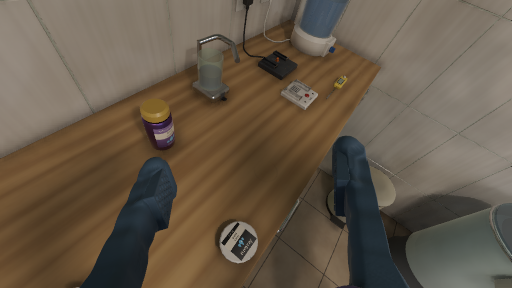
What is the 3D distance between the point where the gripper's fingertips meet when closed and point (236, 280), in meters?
0.328

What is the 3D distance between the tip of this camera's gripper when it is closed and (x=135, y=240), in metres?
0.072

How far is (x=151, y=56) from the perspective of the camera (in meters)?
0.556

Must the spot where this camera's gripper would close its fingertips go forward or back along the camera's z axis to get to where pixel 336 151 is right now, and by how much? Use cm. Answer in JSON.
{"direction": "back", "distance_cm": 2.1}

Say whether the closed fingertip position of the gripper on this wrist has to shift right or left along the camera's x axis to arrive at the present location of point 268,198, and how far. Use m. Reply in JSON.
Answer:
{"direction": "right", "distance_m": 0.032}

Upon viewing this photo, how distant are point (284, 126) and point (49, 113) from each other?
0.547 metres

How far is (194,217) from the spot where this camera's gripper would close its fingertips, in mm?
334

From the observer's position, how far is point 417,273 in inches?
42.18

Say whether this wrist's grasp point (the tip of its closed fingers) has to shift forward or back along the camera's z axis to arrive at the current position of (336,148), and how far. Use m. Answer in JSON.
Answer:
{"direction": "back", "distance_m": 0.019}

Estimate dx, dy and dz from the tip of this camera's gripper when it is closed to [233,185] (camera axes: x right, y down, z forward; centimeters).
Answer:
(-4.7, 8.0, 34.0)

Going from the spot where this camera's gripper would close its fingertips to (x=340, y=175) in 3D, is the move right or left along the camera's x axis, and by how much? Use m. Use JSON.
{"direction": "right", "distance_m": 0.042}

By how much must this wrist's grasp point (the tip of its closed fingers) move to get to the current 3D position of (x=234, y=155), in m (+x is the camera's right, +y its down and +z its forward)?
(-0.050, 0.015, 0.388)

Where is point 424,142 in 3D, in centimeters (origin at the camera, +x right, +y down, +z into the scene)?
(86.3, -0.8, 107.0)

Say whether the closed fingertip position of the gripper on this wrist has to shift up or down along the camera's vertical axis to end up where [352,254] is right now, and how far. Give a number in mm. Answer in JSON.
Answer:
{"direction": "down", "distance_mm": 20}

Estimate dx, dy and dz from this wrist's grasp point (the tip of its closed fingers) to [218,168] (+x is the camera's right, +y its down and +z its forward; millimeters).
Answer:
(-85, 44, 357)

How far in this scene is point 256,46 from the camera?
857 mm

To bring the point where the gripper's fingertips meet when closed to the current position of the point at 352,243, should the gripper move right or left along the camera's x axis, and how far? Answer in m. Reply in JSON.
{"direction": "right", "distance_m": 0.035}

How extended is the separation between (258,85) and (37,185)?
0.593m

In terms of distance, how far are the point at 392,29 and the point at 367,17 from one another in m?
0.116

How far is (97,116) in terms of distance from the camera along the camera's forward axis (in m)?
0.510
